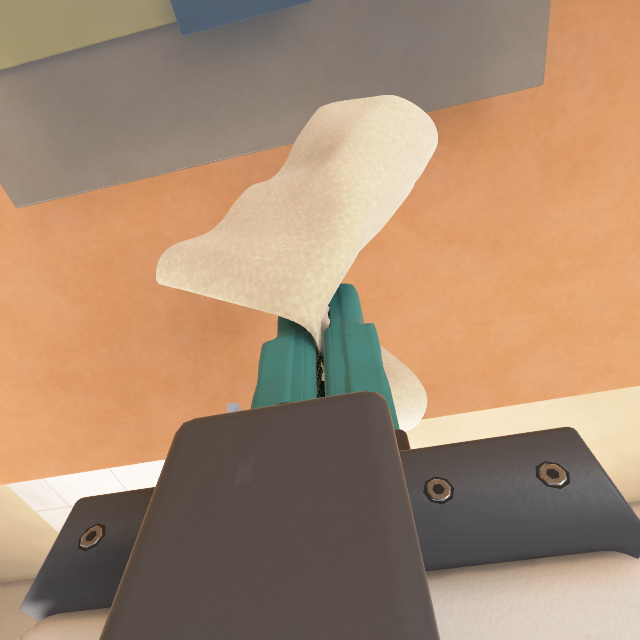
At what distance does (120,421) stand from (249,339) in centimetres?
19.5

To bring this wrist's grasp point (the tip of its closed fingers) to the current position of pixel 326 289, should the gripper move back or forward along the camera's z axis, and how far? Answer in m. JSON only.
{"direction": "back", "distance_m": 0.035}

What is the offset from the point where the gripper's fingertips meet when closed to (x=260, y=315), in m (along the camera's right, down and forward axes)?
(-0.058, -0.003, 0.218)

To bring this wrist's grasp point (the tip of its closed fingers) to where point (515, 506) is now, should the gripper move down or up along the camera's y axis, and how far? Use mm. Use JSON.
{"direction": "down", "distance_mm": 29}

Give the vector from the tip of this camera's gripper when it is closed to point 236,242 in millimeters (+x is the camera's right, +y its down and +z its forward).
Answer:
(-33, -29, -8)

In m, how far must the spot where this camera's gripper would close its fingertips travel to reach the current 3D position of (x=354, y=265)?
0.20

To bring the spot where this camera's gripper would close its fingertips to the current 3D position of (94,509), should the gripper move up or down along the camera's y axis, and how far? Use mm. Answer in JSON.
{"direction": "down", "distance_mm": 37}

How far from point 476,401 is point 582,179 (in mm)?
243

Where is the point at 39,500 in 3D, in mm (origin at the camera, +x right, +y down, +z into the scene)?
(-1243, 800, 1754)

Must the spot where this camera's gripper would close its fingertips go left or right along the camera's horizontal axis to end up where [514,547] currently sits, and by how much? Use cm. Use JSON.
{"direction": "right", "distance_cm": 2.5}

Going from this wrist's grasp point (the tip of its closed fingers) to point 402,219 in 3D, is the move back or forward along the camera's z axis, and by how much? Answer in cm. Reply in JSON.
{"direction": "forward", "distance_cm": 16.8}

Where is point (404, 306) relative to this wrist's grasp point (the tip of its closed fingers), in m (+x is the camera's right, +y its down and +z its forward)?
(0.078, -0.012, 0.215)

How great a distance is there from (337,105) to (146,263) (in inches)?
8.56

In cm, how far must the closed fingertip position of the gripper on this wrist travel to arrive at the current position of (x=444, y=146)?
21.0

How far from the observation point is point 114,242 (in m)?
0.33

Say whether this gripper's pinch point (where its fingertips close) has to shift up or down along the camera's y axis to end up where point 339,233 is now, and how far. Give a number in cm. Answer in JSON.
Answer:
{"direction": "up", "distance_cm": 2.9}

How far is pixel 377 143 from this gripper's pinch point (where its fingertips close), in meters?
0.08

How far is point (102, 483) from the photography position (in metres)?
1.69

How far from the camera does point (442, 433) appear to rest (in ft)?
5.11

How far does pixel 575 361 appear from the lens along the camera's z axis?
413 millimetres
